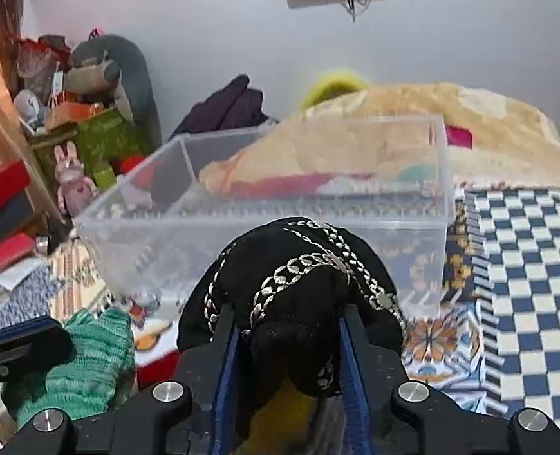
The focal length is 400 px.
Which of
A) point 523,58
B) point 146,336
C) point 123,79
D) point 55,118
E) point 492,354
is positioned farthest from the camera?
point 123,79

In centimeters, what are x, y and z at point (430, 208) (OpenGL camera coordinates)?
(12.8, 1.6, -32.1)

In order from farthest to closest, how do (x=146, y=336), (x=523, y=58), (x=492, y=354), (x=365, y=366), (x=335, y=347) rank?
(x=523, y=58), (x=146, y=336), (x=492, y=354), (x=335, y=347), (x=365, y=366)

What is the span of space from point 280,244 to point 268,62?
1686mm

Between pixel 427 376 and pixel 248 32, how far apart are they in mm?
1694

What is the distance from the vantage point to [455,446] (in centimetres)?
5.9

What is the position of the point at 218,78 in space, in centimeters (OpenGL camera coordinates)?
(-28.7, 68.8, -174.5)

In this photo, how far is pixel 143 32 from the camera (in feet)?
5.596

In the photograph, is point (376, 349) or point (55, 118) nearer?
point (376, 349)

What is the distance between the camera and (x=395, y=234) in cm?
19.6

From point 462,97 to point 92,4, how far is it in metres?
1.867

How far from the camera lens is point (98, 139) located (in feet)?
5.242

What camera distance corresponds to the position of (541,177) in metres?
0.609

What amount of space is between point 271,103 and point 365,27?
54.8 centimetres

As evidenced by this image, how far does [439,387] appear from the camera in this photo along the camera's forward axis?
7.26 inches

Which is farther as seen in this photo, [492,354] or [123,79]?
[123,79]

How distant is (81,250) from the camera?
40.1cm

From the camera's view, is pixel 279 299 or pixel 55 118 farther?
pixel 55 118

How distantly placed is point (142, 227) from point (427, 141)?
235mm

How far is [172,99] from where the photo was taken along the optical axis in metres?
1.858

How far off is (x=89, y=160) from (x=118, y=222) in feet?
5.019

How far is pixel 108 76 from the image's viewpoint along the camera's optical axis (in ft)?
5.467

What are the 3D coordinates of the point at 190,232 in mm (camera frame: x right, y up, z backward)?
(-55, -3, -239)
